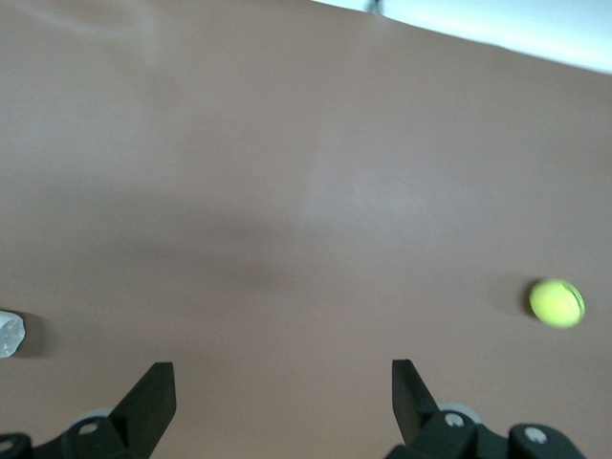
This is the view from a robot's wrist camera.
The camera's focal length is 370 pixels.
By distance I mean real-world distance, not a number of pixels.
The Euclidean distance from the spot at pixel 494,419 to the spot at pixel 63,80 measures 88 centimeters.
From the lens, the spot at pixel 494,419 is about 60 centimeters away.
From the viewpoint of this photo, the spot at pixel 263,245 is 59 centimeters away.
Judging by eye, the spot at pixel 63,80 is 58 centimeters from the camera.
